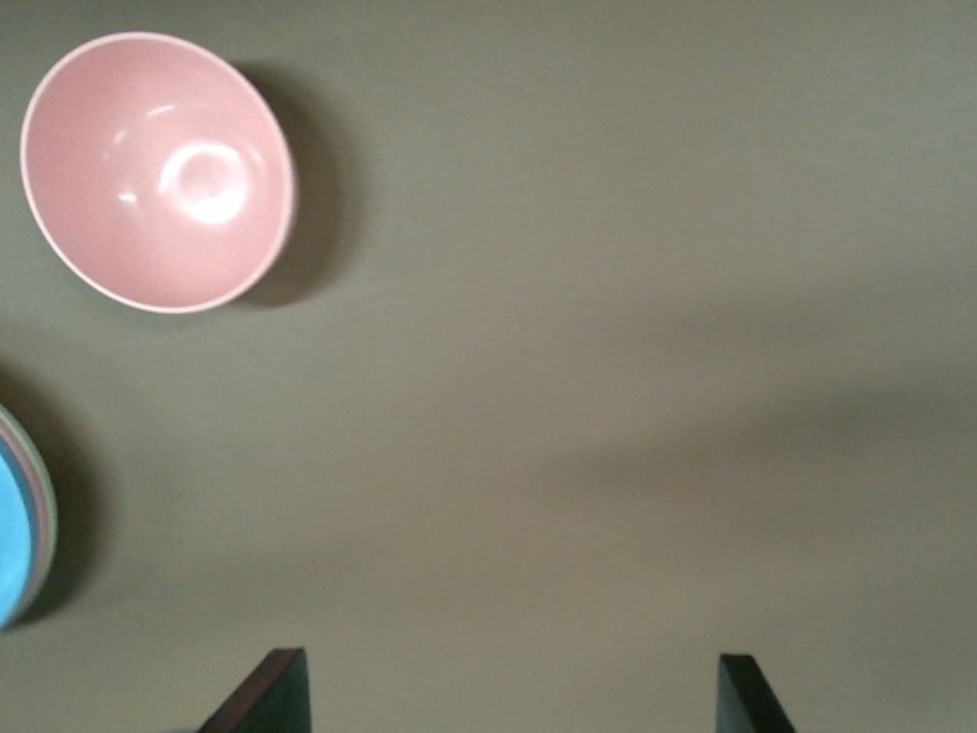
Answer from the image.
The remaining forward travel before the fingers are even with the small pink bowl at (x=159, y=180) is 0.253 m.
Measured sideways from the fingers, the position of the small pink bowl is 0.219 m to the left.
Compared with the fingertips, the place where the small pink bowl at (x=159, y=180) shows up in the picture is higher.
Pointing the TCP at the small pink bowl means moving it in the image up.
